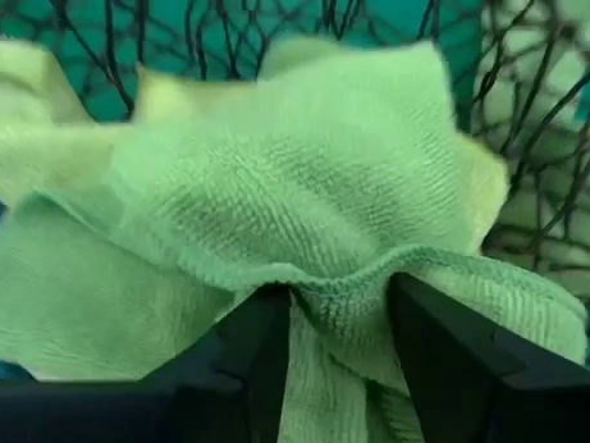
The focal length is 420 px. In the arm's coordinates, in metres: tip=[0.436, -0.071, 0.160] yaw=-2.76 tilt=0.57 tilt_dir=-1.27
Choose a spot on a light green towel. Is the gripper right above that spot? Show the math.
Light green towel: pixel (271, 219)
Spot straight below the gripper: (337, 300)
Error right in the picture: about -0.017 m
Error up in the picture: about 0.019 m
Picture right, in the arm's axes = (cos(yaw), sin(yaw)) = (cos(-2.76), sin(-2.76)) = (-0.928, -0.372)
Picture up, in the arm's axes = (-sin(yaw), cos(yaw)) = (0.372, -0.928)
Move = error right * picture right + error up * picture up = -0.017 * (-0.928, -0.372) + 0.019 * (0.372, -0.928) = (0.023, -0.011) m
Goal = tip + move = (0.436, -0.071) + (0.023, -0.011) = (0.459, -0.082) m
Length of the move = sqrt(0.023^2 + (-0.011)^2) = 0.025 m
Lined up (within 0.02 m)? 0.025 >= 0.02, so no
